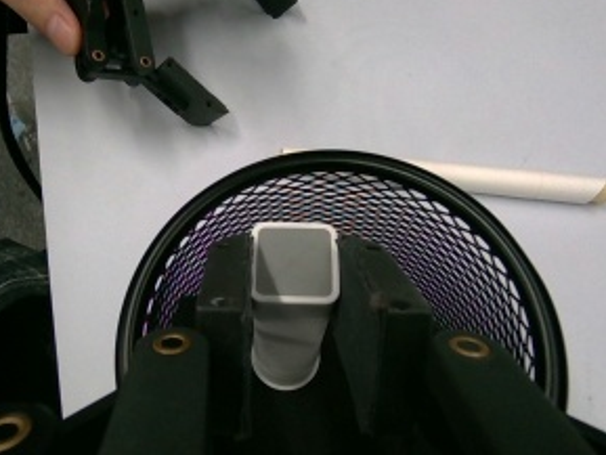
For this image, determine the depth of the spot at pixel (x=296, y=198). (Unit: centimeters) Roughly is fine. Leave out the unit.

11

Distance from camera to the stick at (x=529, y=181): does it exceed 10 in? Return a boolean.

False

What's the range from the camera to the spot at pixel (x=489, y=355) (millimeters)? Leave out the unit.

70

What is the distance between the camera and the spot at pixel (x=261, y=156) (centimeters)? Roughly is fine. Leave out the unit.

24

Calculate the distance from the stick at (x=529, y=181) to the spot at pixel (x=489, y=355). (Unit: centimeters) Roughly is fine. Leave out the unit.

17

